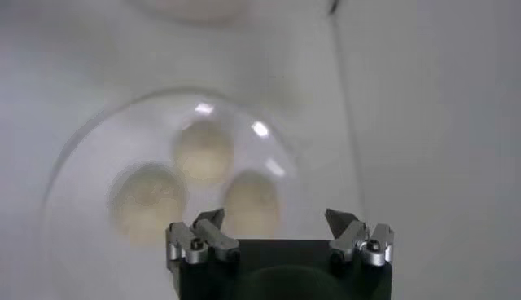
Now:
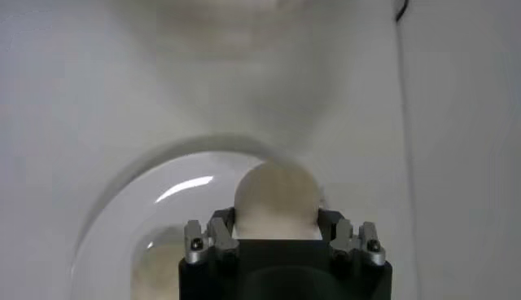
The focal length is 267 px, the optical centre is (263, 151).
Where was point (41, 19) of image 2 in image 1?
out of view
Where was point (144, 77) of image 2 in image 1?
out of view
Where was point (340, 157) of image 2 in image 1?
[338, 87]
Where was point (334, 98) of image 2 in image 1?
[330, 33]
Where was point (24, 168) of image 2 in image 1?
[25, 69]
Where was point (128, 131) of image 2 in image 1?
[136, 43]
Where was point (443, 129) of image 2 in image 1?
[429, 53]
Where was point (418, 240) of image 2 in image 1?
[410, 162]
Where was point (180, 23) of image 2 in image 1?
out of view
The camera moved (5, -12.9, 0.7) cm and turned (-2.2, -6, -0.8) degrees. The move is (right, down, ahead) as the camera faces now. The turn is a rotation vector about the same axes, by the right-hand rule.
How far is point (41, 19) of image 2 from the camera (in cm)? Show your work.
In image 1: out of view, so can't triangulate
Depth by eye ≈ 33.7 cm
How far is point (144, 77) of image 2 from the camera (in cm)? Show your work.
In image 1: out of view, so can't triangulate
Depth by eye ≈ 35.7 cm
